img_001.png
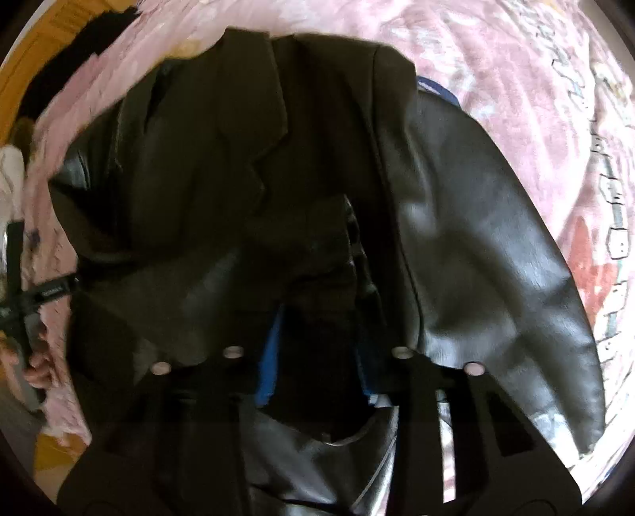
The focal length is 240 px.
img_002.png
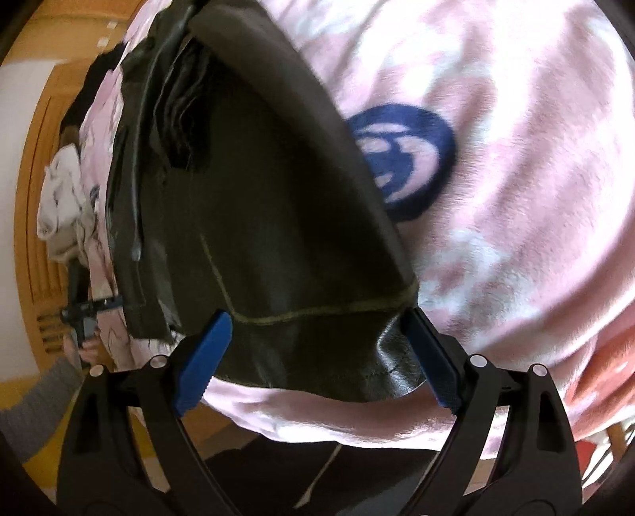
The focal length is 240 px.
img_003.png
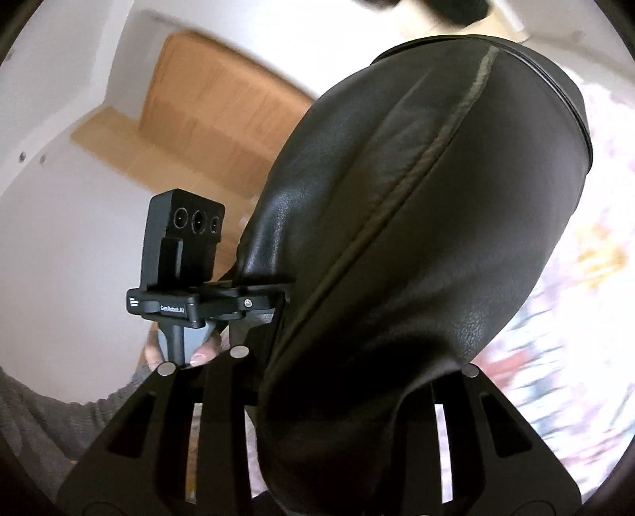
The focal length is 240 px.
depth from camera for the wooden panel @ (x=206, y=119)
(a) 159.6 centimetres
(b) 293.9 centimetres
(a) 159.6 centimetres
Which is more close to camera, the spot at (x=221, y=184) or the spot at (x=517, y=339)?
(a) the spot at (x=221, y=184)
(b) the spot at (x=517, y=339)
(b) the spot at (x=517, y=339)
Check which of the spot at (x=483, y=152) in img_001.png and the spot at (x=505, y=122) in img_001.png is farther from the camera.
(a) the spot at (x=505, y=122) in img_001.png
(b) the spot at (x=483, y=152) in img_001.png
(a) the spot at (x=505, y=122) in img_001.png
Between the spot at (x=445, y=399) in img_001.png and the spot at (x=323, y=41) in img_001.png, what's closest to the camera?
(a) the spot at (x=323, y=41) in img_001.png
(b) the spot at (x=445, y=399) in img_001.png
(b) the spot at (x=445, y=399) in img_001.png
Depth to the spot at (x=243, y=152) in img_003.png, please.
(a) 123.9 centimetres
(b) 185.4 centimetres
(b) 185.4 centimetres
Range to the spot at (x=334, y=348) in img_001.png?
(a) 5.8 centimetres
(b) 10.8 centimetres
(b) 10.8 centimetres
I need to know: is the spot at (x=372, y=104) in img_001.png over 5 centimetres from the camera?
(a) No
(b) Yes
(b) Yes
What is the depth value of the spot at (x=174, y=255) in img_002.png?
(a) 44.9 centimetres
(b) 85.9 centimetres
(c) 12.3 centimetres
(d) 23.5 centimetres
(d) 23.5 centimetres
